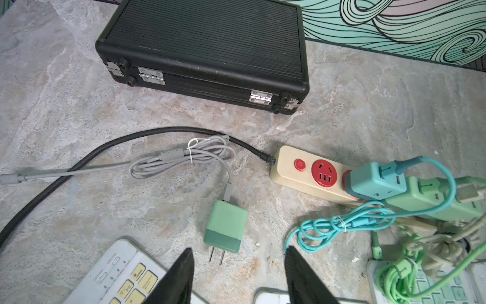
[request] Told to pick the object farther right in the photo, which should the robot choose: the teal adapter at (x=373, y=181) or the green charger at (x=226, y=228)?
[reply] the teal adapter
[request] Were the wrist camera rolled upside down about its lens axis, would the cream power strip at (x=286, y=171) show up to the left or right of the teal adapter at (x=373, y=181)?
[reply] right
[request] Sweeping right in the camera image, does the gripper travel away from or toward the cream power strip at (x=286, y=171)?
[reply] toward
